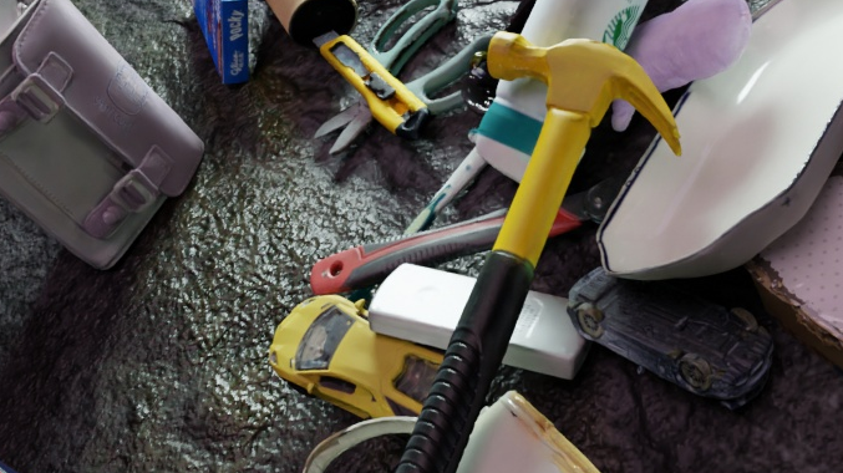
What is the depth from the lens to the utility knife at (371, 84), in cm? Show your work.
Edges: (317, 37), (418, 129)
True size across the view ≈ 10.5 cm
Size in pixels = √((418 - 317)² + (129 - 37)²) = 137 px
Focal length ≈ 1140 px
Distance = focal length · true size / size in pixels = 1140 · 10.5 / 137 = 87.4 cm
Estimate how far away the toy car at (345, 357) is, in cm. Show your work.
Edges: (279, 323), (430, 389)
True size across the view ≈ 10.3 cm
Size in pixels = √((430 - 279)² + (389 - 323)²) = 165 px
Distance = focal length · true size / size in pixels = 1140 · 10.3 / 165 = 71.2 cm
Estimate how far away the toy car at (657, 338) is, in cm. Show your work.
Edges: (569, 292), (770, 370)
True size across the view ≈ 12.2 cm
Size in pixels = √((770 - 569)² + (370 - 292)²) = 216 px
Distance = focal length · true size / size in pixels = 1140 · 12.2 / 216 = 64.4 cm
